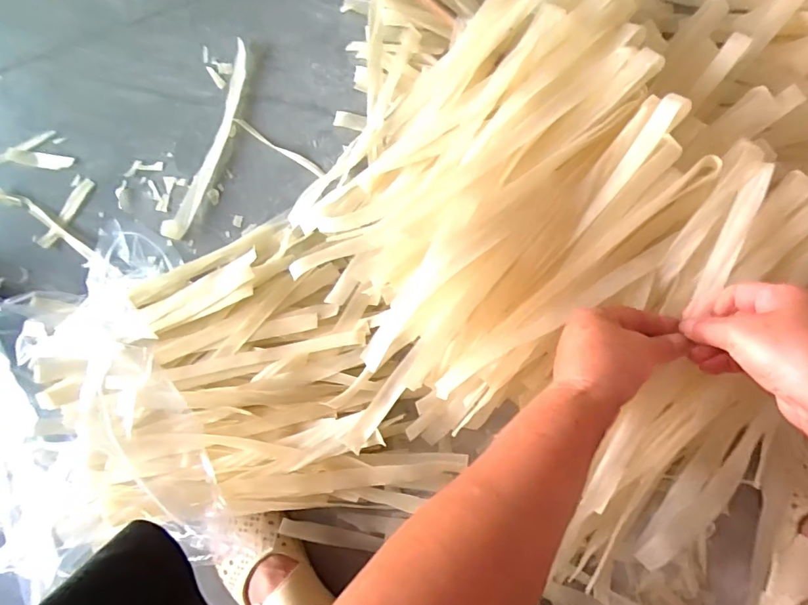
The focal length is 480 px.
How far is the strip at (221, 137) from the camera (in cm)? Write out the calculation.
Edges: (246, 54), (170, 240)
Physical span ≈ 23.4 cm
Apparent span = √((246 − 170)² + (240 − 54)²) = 201 px
Depth = focal length × physical span ÷ apparent span = 480 × 23.4 ÷ 201 = 55.9 cm
